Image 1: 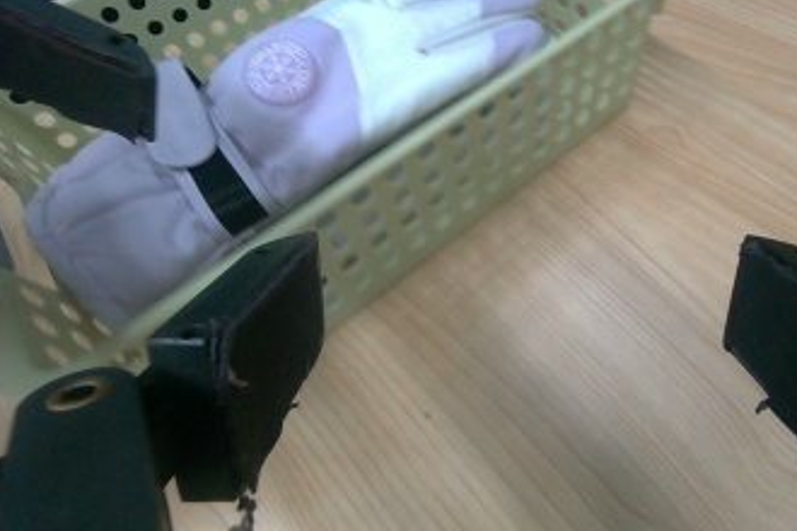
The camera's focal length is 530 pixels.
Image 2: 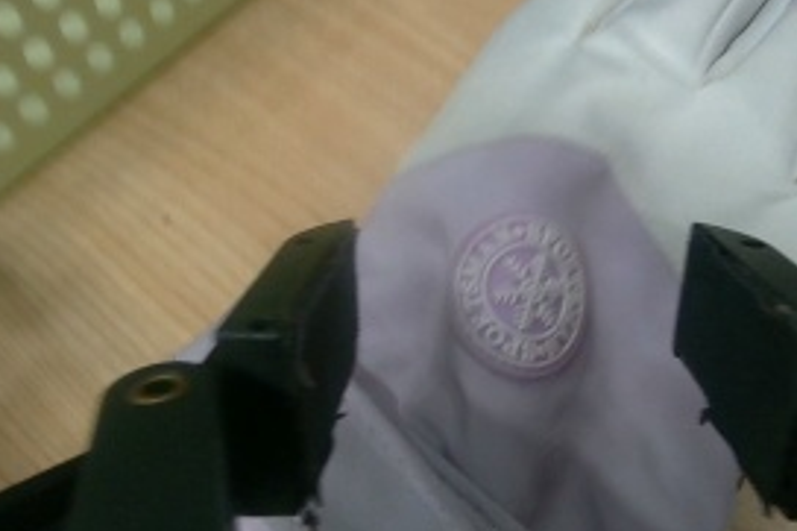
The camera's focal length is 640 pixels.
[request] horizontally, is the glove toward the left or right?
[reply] Right
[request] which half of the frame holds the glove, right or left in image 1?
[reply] Left
